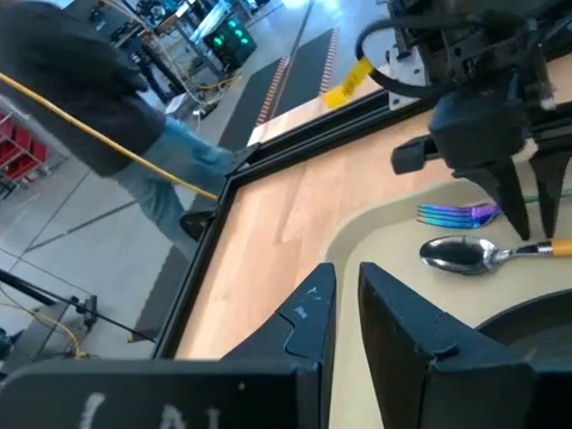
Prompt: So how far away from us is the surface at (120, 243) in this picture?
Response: 10.9 feet

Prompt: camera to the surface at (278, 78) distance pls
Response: 12.5 feet

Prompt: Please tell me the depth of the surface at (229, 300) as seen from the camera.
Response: 1.6 feet

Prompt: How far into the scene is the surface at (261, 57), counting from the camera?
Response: 15.2 feet

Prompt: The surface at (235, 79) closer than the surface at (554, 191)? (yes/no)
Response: no

